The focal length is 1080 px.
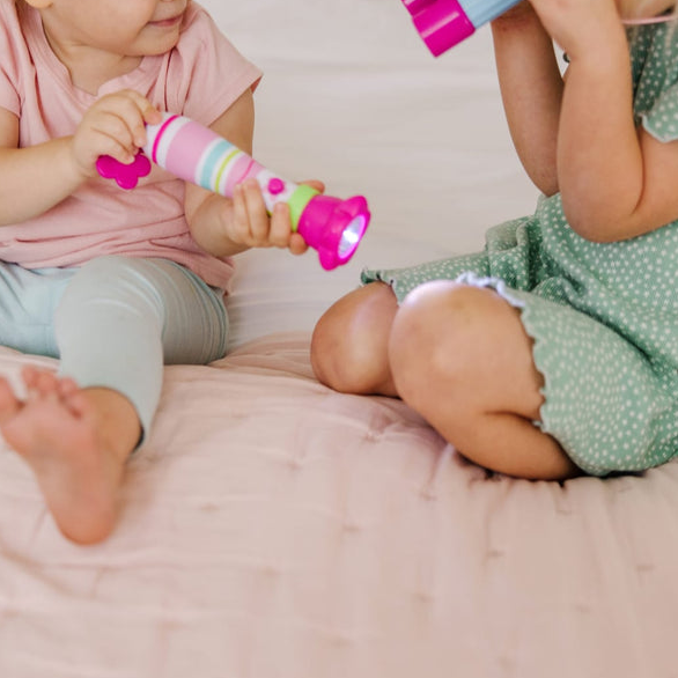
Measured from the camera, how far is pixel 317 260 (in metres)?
1.35

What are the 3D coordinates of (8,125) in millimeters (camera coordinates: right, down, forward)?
(-355, -229, 1155)

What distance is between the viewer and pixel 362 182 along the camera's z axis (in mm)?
1530

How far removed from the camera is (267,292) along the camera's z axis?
1.33m

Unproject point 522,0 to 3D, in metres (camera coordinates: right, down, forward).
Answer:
(0.17, -0.31, 0.97)

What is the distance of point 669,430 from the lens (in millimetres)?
977

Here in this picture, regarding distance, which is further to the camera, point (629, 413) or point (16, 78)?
point (16, 78)

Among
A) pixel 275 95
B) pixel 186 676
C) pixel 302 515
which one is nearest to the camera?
pixel 186 676

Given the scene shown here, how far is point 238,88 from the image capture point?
1.17 meters

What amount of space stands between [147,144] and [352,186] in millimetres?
571

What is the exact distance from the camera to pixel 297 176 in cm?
152

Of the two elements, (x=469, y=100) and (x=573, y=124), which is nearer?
(x=573, y=124)

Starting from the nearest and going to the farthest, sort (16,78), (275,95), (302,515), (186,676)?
(186,676) → (302,515) → (16,78) → (275,95)

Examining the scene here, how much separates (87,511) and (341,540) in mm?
188

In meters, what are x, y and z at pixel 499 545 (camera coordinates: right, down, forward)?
(0.12, 0.16, 0.82)

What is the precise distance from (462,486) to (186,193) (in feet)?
1.62

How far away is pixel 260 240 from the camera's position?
95cm

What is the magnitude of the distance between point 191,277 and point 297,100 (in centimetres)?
62

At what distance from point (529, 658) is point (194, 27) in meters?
0.77

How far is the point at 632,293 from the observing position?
3.19 ft

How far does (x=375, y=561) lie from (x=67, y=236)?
585 millimetres

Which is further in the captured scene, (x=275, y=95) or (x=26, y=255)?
(x=275, y=95)

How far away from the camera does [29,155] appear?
1.09 metres
